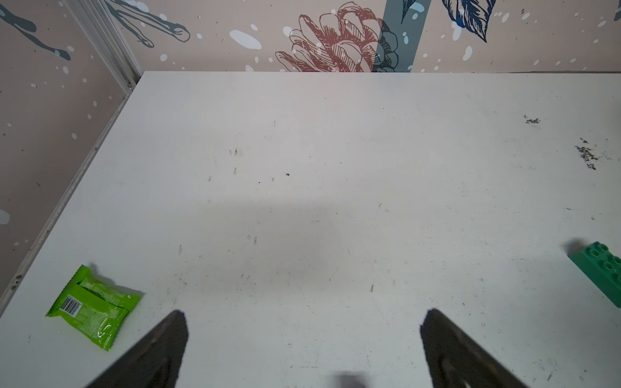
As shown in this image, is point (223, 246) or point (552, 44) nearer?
point (223, 246)

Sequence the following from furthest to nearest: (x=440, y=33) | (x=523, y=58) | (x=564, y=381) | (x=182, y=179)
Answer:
(x=523, y=58), (x=440, y=33), (x=182, y=179), (x=564, y=381)

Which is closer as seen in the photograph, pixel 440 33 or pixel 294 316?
pixel 294 316

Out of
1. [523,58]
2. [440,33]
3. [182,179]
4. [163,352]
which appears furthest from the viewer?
[523,58]

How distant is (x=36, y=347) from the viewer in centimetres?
25.6

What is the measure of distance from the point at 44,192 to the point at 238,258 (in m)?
0.35

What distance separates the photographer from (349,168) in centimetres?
38.8

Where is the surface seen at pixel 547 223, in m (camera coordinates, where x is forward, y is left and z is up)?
(0.351, -0.333, -0.038)

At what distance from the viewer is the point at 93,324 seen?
0.26 metres

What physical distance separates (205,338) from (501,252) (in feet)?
1.24

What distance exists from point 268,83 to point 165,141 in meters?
0.23

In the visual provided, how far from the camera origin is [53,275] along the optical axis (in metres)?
0.29

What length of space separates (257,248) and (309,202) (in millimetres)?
96

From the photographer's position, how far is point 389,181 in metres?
0.38

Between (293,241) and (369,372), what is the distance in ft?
0.51

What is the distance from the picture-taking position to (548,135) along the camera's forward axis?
0.44m

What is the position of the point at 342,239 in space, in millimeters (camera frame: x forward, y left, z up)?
(328, -43, -57)

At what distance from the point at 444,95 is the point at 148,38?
616mm

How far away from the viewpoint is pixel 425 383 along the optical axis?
25.6 centimetres

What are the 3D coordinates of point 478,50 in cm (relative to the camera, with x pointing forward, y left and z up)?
(52.2, -36.3, 29.1)

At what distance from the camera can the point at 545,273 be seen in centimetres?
31.5

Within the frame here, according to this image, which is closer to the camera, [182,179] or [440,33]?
[182,179]

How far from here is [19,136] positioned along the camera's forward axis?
335 millimetres
